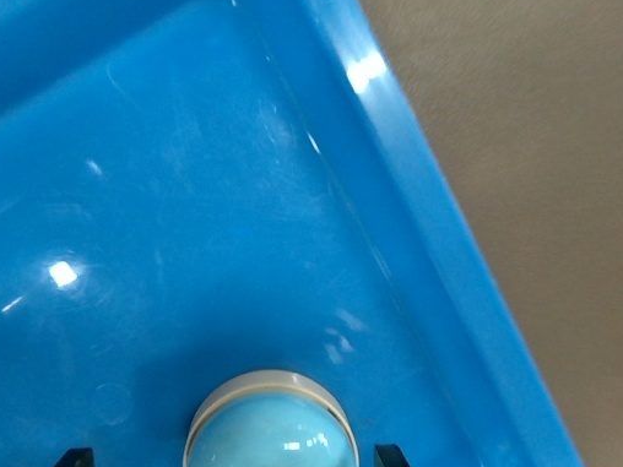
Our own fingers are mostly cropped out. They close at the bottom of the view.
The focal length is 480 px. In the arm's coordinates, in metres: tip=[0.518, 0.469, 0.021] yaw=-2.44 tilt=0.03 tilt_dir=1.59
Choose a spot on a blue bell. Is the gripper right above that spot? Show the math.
Blue bell: at (271, 461)
Where the gripper would land: (234, 455)
Error right in the image ≈ 0.013 m
Error up in the image ≈ 0.007 m
Image right, in the arm's axes = (cos(yaw), sin(yaw)) = (cos(-2.44), sin(-2.44)) = (-0.764, -0.645)
Image up, in the arm's axes = (-sin(yaw), cos(yaw)) = (0.645, -0.764)
Move = error right × image right + error up × image up = 0.013 × (-0.764, -0.645) + 0.007 × (0.645, -0.764) = (-0.005, -0.014) m
New position = tip + move = (0.518, 0.469) + (-0.005, -0.014) = (0.513, 0.455) m
Length of the move = √((-0.005)² + (-0.014)²) = 0.015 m
Lined up (within 0.02 m)? 0.015 < 0.02, so yes
